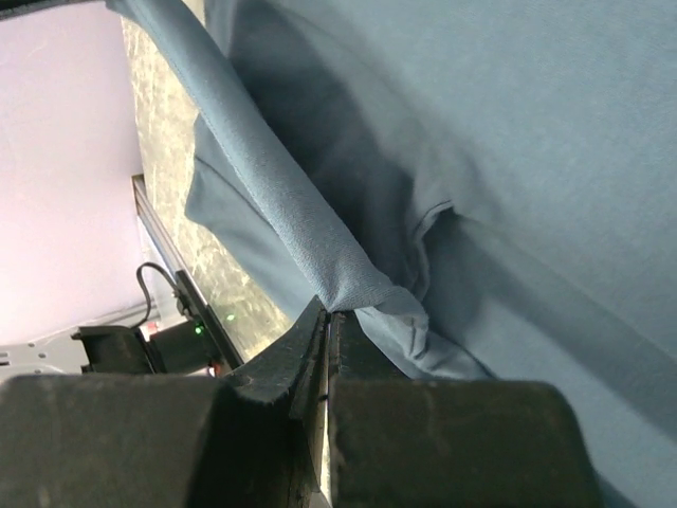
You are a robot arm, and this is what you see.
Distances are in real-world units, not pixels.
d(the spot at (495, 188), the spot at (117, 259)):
745 mm
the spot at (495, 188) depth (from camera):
143 mm
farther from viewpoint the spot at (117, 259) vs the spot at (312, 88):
the spot at (117, 259)
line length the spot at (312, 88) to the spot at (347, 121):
32 mm
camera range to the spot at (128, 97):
558 mm
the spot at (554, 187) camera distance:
127 mm
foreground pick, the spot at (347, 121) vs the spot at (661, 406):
the spot at (661, 406)
